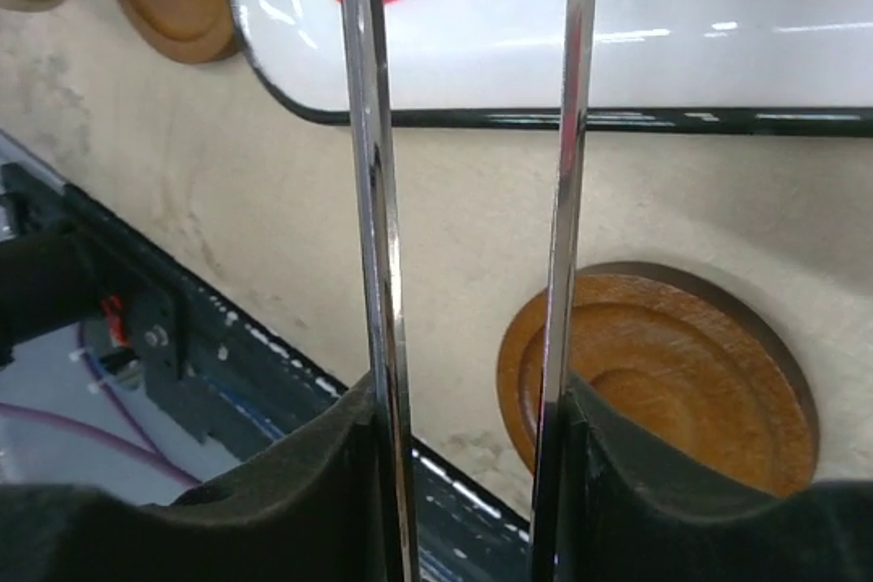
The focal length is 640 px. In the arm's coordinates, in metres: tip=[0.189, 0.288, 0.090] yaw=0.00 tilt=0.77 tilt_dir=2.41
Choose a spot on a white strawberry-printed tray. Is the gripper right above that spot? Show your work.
White strawberry-printed tray: pixel (747, 8)
Spot straight below the gripper: (597, 284)
Offset right in the image ≈ 0.033 m
Offset up in the image ≈ 0.079 m
Image right, in the arm's axes = (cos(yaw), sin(yaw)) = (cos(0.00), sin(0.00)) = (1.000, 0.000)
Image up, in the arm's axes = (-sin(yaw), cos(yaw)) = (0.000, 1.000)
Move = offset right × image right + offset up × image up = 0.033 × (1.000, 0.000) + 0.079 × (0.000, 1.000) = (0.033, 0.079) m
Target = tip + move = (0.189, 0.288) + (0.033, 0.079) = (0.222, 0.367) m
Length of the move = √(0.033² + 0.079²) = 0.086 m
Lined up (within 0.02 m)? 0.086 ≥ 0.02, so no
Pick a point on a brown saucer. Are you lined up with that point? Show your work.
Brown saucer: pixel (665, 343)
Spot straight below the gripper: (597, 284)
Offset right in the image ≈ 0.023 m
Offset up in the image ≈ -0.015 m
Image right, in the arm's axes = (cos(yaw), sin(yaw)) = (cos(0.00), sin(0.00)) = (1.000, 0.000)
Image up, in the arm's axes = (-sin(yaw), cos(yaw)) = (0.000, 1.000)
Move = offset right × image right + offset up × image up = 0.023 × (1.000, 0.000) + (-0.015) × (0.000, 1.000) = (0.023, -0.015) m
Target = tip + move = (0.189, 0.288) + (0.023, -0.015) = (0.212, 0.273) m
Length of the move = √(0.023² + (-0.015)²) = 0.027 m
Lined up (within 0.02 m)? 0.027 ≥ 0.02, so no
